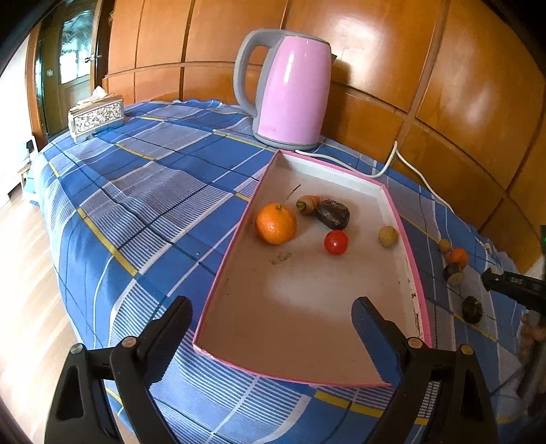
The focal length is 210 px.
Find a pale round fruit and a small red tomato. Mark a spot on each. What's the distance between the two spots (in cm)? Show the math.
Pale round fruit: pixel (387, 233), depth ~ 22.6 cm
Small red tomato: pixel (336, 241), depth ~ 19.6 cm
Difference across the image ~ 7.8 cm
Depth difference = 22.6 - 19.6 = 3.0 cm
Total distance = sqrt(difference across the image**2 + depth difference**2) = sqrt(7.8**2 + 3.0**2) = 8.4 cm
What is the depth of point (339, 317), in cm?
16.1
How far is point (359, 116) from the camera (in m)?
0.42
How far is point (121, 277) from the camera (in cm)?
15.0
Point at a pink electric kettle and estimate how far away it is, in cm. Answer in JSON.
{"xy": [289, 111], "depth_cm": 32.5}
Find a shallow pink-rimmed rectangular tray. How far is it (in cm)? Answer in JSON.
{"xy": [275, 316], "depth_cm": 15.3}
